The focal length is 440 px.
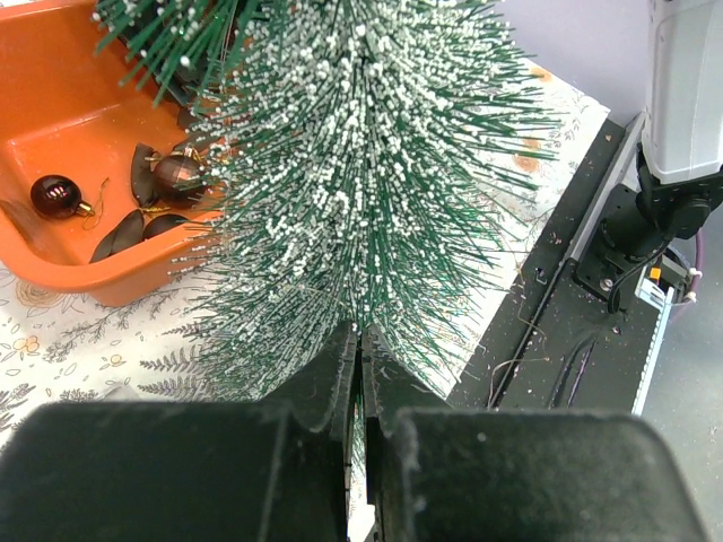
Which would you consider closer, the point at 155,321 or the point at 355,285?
the point at 355,285

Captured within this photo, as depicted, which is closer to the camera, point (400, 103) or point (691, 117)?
point (400, 103)

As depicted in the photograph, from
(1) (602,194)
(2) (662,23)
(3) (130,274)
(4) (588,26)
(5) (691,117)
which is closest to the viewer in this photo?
(3) (130,274)

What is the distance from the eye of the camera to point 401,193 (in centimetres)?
12.3

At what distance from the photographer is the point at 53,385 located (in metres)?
0.333

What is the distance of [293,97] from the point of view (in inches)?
4.44

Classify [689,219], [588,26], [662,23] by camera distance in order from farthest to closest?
1. [588,26]
2. [689,219]
3. [662,23]

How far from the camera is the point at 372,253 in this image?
132mm

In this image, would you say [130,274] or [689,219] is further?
[689,219]

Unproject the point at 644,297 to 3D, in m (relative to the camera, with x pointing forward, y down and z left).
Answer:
(0.512, 0.026, -0.330)

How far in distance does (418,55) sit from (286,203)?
0.052 meters

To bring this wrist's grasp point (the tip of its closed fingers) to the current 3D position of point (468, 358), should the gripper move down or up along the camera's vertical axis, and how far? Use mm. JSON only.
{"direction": "down", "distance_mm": 61}

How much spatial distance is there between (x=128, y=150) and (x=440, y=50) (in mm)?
429

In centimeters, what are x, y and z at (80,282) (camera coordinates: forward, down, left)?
(26.9, 0.5, 17.4)

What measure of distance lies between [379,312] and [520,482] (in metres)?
0.113

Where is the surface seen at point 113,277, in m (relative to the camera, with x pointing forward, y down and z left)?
(0.277, 0.001, 0.158)

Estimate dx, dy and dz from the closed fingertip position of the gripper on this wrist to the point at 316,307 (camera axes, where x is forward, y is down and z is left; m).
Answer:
(-0.007, -0.009, 0.013)

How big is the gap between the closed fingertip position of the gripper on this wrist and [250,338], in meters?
0.038

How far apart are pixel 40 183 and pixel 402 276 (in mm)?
379

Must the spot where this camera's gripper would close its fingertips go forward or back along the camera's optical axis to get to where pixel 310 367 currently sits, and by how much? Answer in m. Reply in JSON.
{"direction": "back", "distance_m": 0.048}

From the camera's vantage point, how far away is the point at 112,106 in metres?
0.465

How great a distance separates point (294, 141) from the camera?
117 millimetres

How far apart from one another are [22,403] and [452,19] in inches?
15.05

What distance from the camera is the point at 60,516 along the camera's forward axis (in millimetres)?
29

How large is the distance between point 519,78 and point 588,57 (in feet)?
2.412

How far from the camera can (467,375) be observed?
42.1cm

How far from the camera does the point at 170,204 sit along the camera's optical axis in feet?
1.353
